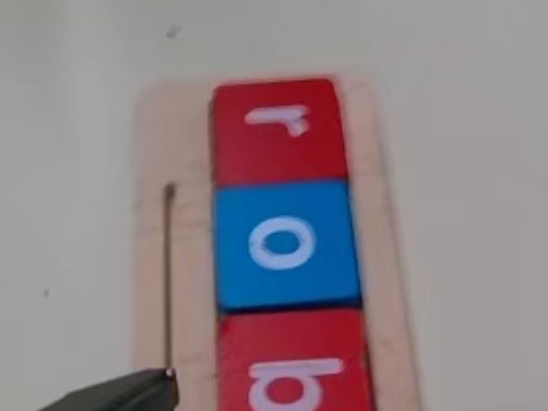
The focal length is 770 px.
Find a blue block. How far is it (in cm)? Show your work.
Pixel: (284, 247)
Edge pixels: (215, 249), (354, 241)
Size in pixels = √((354 − 215)² + (249 − 241)²) = 139 px
Physical size ≈ 3.1 cm
Distance = focal length × physical size / size in pixels = 770 × 3.1 / 139 = 17.2 cm
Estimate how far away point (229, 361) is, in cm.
16.1
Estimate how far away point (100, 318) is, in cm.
17.5
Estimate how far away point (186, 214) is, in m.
0.18
